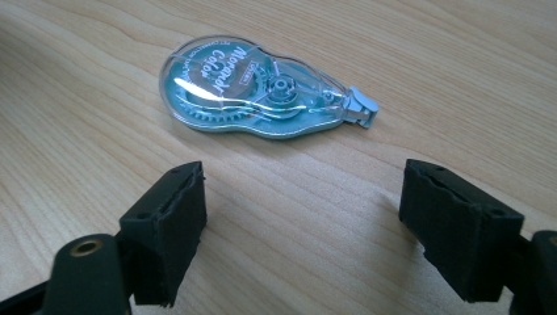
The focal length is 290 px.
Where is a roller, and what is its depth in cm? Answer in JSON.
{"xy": [255, 88], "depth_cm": 12.0}
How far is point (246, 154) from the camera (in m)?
0.118
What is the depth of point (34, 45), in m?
0.153
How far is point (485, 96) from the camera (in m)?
0.134
